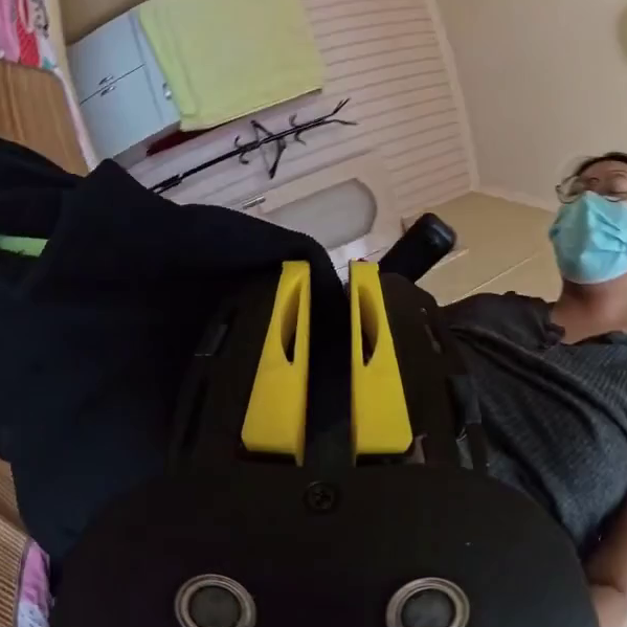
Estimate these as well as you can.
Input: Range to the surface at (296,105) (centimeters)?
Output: 191.5 cm
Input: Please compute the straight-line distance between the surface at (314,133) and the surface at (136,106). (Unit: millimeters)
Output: 1377 mm
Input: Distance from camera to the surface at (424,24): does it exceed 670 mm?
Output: yes
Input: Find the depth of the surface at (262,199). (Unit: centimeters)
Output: 232.0 cm
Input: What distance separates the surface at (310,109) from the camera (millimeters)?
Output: 1957 mm
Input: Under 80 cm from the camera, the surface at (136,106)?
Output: no
